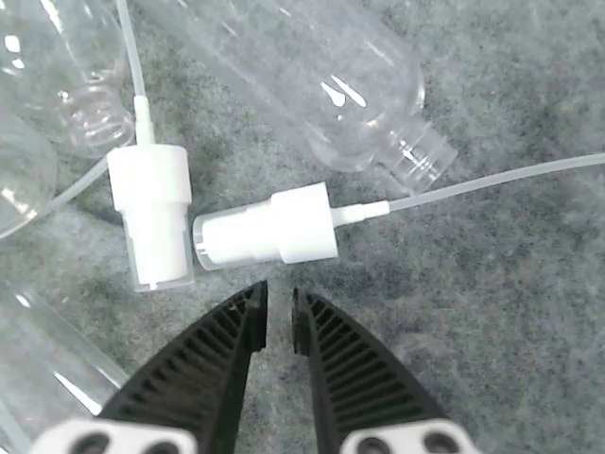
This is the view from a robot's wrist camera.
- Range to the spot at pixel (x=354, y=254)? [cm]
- 13.7 cm
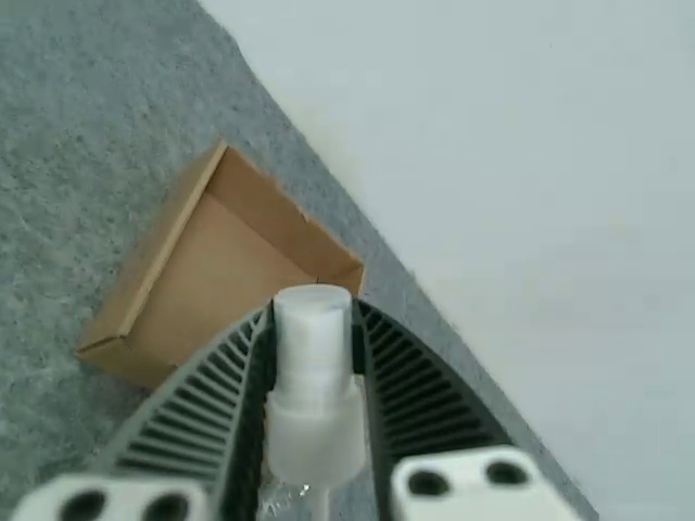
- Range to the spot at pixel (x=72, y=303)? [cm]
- 25.4 cm
